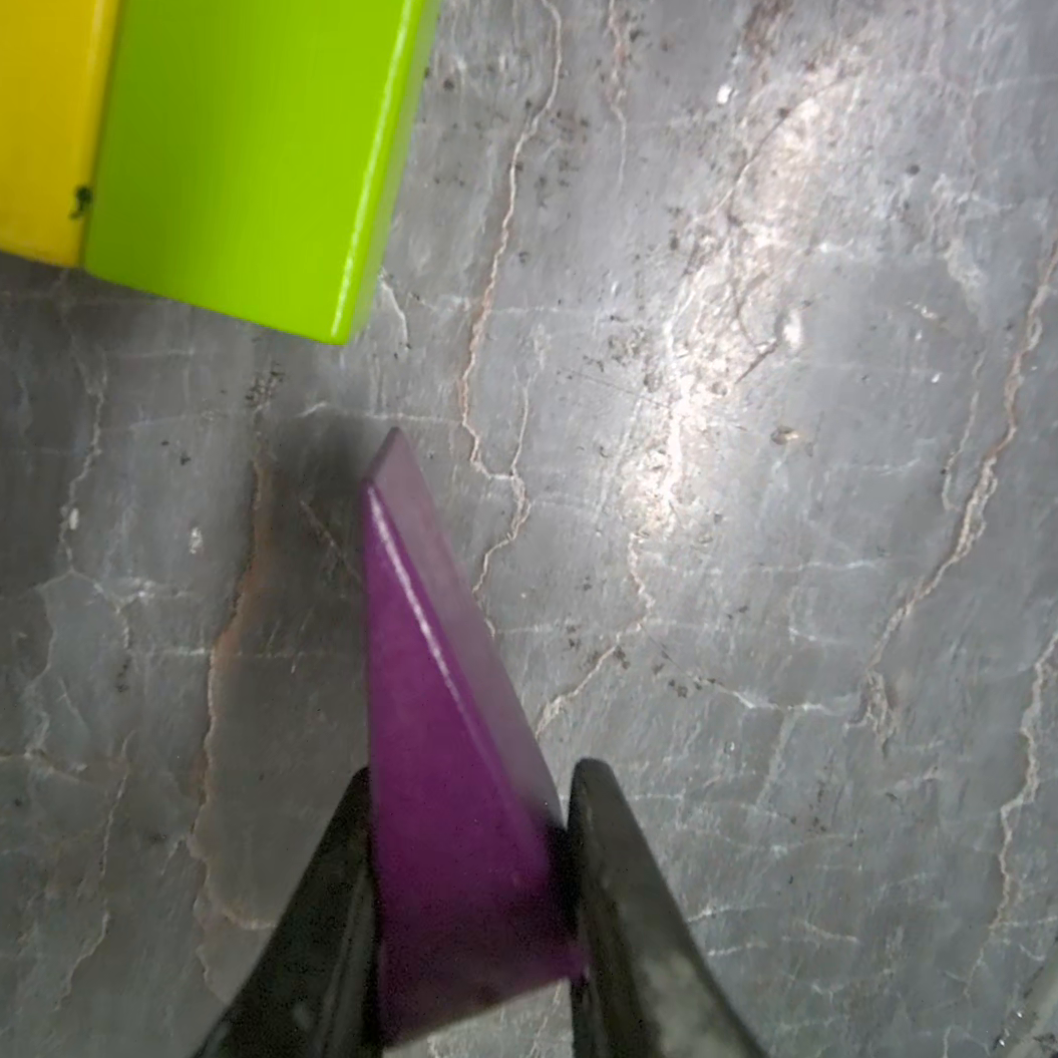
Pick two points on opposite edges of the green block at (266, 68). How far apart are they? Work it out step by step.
Actual span ≈ 3.0 cm
Edges: (120, 35), (415, 103)
Span in pixels = sqrt((415 - 120)^2 + (103 - 35)^2) = 303 px
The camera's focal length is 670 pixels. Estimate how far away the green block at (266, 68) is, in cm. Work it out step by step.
Distance from the camera = focal length * actual span / span in pixels = 670 * 3.0 / 303 = 6.6 cm
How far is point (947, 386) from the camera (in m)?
0.11
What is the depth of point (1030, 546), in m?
0.12
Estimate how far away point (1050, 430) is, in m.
0.12
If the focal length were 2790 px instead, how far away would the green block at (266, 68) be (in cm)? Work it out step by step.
Distance from the camera = focal length * actual span / span in pixels = 2790 * 3.0 / 303 = 27.6 cm
